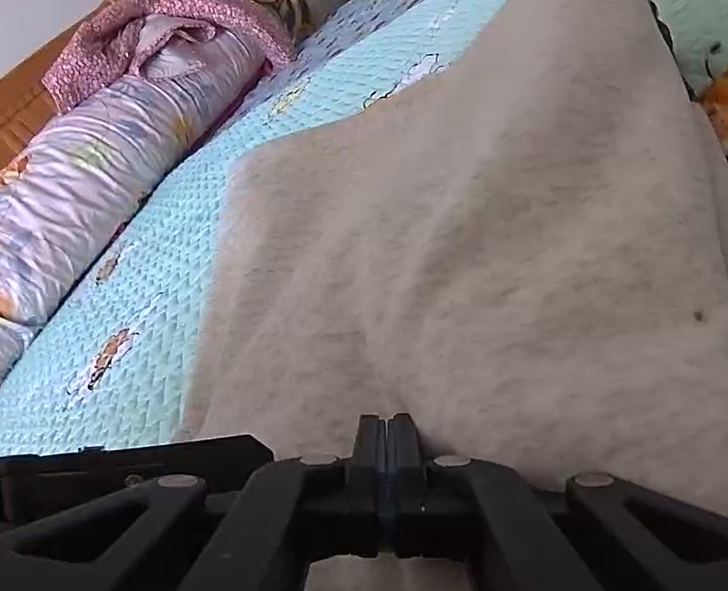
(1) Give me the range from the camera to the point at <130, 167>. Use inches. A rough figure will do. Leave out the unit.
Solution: 45
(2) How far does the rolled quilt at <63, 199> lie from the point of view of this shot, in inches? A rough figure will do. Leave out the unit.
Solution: 41
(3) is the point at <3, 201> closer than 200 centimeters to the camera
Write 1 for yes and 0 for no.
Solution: 1
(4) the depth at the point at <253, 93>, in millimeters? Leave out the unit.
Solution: 1436
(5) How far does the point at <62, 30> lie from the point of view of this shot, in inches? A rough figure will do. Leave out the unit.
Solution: 70
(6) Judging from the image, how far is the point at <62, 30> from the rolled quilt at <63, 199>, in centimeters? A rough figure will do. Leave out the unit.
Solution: 109
